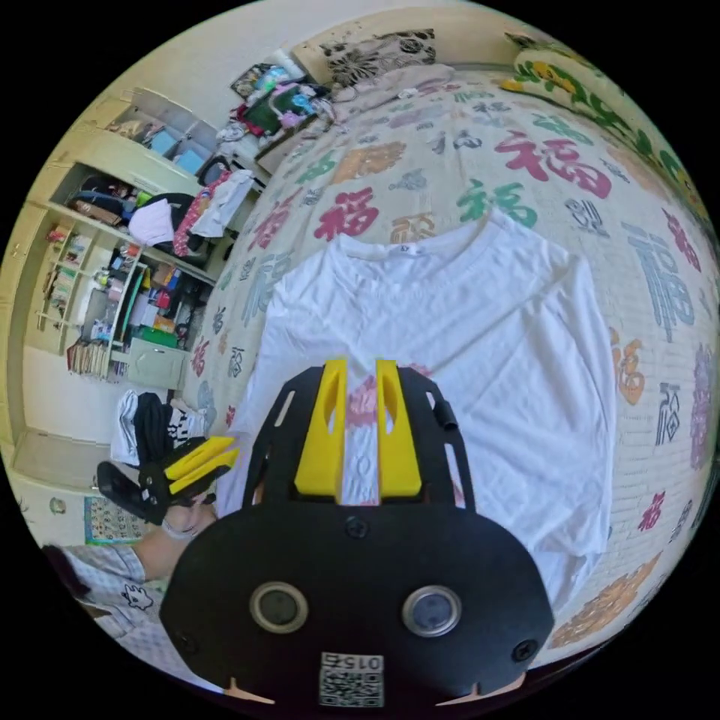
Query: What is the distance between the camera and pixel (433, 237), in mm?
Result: About 221 millimetres.
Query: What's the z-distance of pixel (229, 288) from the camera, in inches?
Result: About 20.0 inches.
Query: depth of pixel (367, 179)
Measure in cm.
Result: About 31.8 centimetres.
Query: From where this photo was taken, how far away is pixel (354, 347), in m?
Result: About 0.245 metres.
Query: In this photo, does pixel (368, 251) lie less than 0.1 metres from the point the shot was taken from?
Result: No.
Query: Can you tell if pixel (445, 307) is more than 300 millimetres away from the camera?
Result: No.
